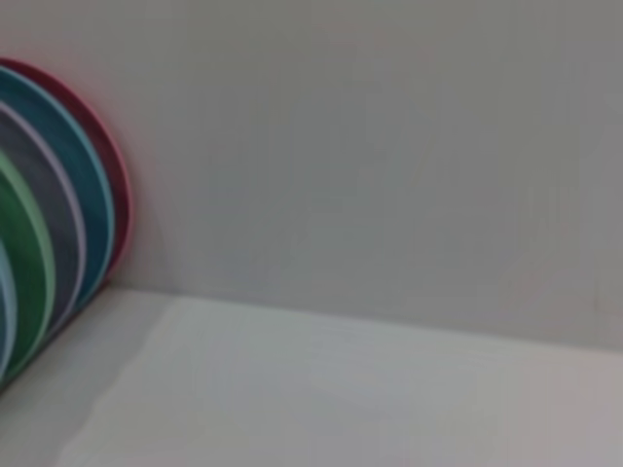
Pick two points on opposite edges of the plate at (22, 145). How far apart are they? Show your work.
Physical size ≈ 12.7 cm
Edge pixels: (24, 120), (74, 305)
Size in pixels = √((74 - 24)² + (305 - 120)²) = 192 px
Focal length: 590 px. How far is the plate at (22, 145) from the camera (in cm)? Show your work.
Distance = focal length × physical size / size in pixels = 590 × 12.7 / 192 = 39.0 cm
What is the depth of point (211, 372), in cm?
39.1
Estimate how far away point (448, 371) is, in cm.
38.1
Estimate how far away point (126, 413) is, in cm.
35.8
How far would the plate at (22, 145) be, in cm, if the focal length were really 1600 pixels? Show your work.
Distance = focal length × physical size / size in pixels = 1600 × 12.7 / 192 = 105.8 cm
